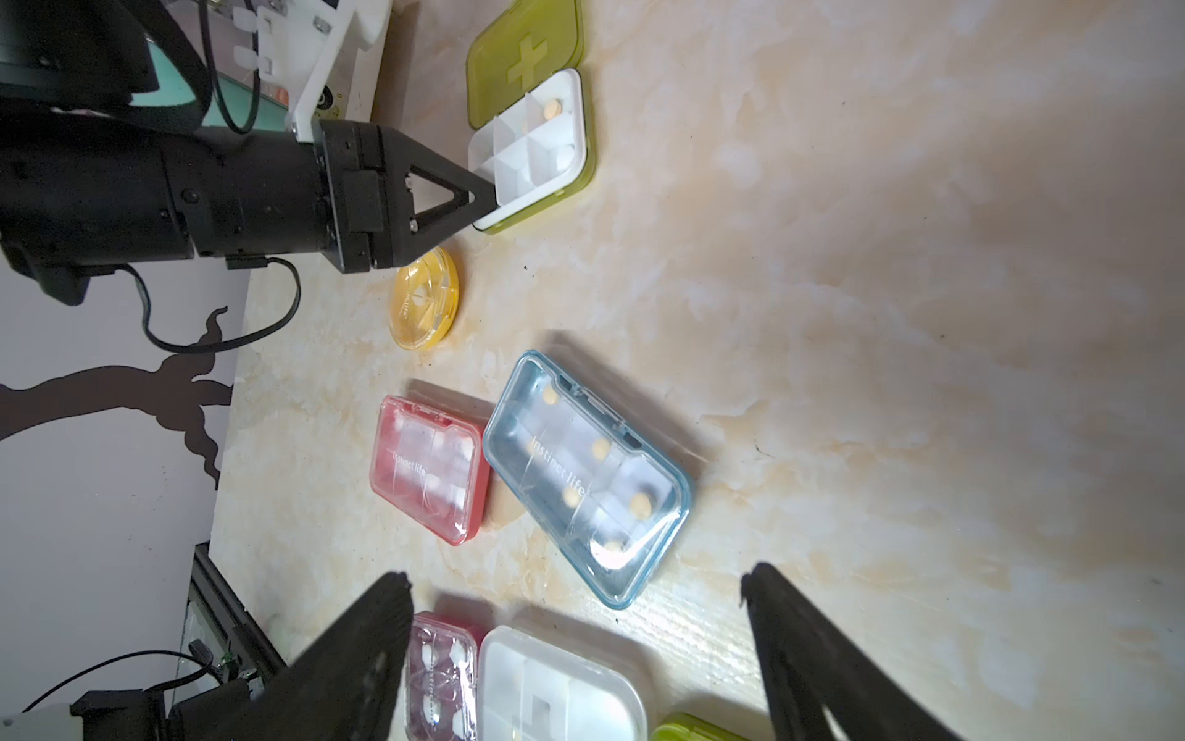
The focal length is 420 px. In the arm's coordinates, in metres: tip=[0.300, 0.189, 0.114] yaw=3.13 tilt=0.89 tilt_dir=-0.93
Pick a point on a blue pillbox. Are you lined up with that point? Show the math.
Blue pillbox: at (586, 475)
Where the gripper would land if lowered vertically: (732, 532)
Offset right in the picture ≈ -0.063 m
Offset up in the picture ≈ 0.021 m
Picture right, in the arm's axes = (cos(yaw), sin(yaw)) = (cos(3.13), sin(3.13)) = (-1.000, 0.012)
Picture up, in the arm's axes = (-sin(yaw), cos(yaw)) = (-0.012, -1.000)
Move = offset right · picture right + offset up · picture up = -0.063 · (-1.000, 0.012) + 0.021 · (-0.012, -1.000) = (0.063, -0.022) m
Target = tip + move = (0.300, 0.189) + (0.063, -0.022) = (0.363, 0.167) m
Distance to move = √(0.063² + (-0.022)²) = 0.067 m
Lined up (within 0.02 m)? 0.067 ≥ 0.02, so no
